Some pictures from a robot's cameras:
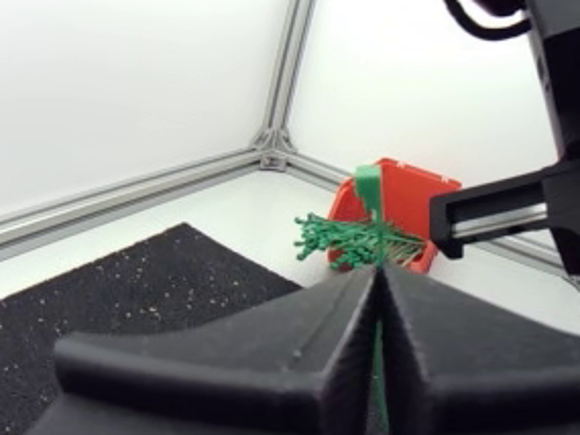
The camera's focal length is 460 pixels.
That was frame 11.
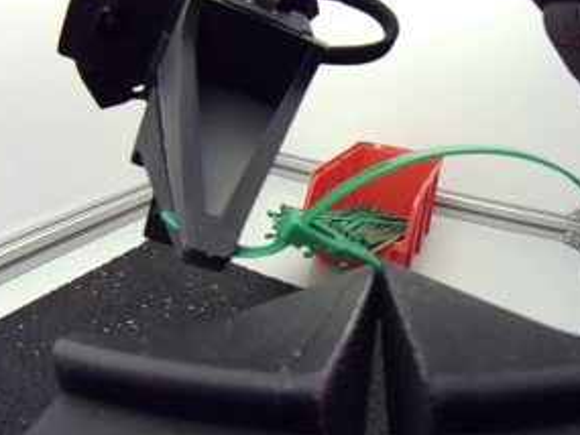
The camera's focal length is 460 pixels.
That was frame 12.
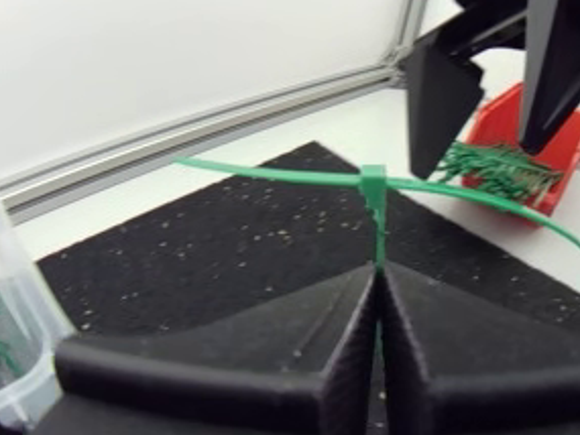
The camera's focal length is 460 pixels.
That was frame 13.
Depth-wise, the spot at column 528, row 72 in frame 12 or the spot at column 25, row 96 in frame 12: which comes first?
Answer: the spot at column 25, row 96 in frame 12
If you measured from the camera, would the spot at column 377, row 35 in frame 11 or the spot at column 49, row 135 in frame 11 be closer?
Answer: the spot at column 49, row 135 in frame 11
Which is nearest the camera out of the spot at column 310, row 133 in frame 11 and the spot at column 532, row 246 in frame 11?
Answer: the spot at column 532, row 246 in frame 11
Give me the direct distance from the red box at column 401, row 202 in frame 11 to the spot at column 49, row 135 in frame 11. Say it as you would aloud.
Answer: fifty-five centimetres
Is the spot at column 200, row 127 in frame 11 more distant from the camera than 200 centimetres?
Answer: nope
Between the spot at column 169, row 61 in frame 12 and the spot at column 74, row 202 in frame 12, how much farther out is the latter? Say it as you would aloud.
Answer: fifty-one centimetres
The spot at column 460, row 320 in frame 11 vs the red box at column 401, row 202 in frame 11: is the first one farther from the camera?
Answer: nope
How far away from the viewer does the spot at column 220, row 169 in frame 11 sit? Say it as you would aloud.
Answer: eighty-four centimetres
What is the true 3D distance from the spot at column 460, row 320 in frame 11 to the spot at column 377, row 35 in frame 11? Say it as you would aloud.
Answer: eighty-six centimetres
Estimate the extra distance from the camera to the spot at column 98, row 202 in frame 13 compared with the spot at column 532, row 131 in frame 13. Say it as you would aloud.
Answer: thirty-six centimetres
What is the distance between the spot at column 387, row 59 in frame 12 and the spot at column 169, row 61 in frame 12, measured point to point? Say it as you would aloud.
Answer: seventy-three centimetres
